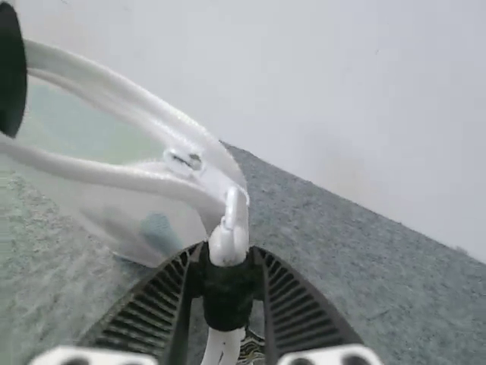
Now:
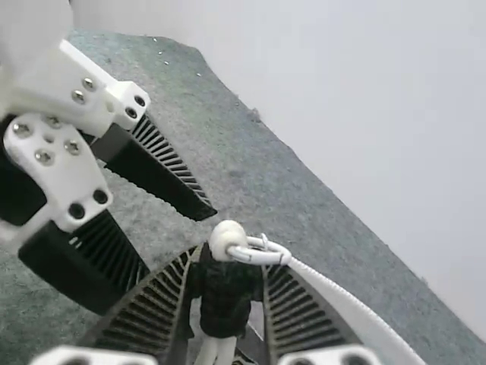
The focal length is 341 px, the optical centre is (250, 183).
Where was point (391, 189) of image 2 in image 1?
[380, 155]
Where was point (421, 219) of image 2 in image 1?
[430, 178]
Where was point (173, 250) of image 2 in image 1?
hidden
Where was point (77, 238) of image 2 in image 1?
moved
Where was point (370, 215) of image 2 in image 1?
[367, 194]
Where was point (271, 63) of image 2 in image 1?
[188, 61]
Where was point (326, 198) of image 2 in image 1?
[308, 192]
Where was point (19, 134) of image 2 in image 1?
out of view
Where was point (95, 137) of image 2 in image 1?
out of view
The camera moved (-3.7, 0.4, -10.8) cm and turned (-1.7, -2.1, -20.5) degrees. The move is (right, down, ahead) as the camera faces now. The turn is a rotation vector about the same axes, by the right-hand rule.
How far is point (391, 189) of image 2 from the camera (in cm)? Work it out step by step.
Same point in image 1: (380, 155)
Lens distortion: small
Without the rotation = (380, 155) rotated by (1.7, 2.1, 20.5) degrees = (398, 195)
Parallax in x = 398 − 391 = 7 px, too small to triangulate
Estimated depth ≈ 47.3 cm
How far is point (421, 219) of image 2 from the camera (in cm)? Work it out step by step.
Same point in image 1: (430, 178)
Lens distortion: small
Without the rotation = (430, 178) rotated by (1.7, 2.1, 20.5) degrees = (438, 235)
Parallax in x = 438 − 421 = 17 px
Pixels from centre = 438 − 250 = 188 px
Depth = (focal length × move right − pixels from centre × move ahead) ÷ parallax = (341 × (-3.7) − 188 × (-10.8)) ÷ 17 = (-1261.7 − (-2030.4)) ÷ 17 = 768.7 ÷ 17 = 45.2 cm
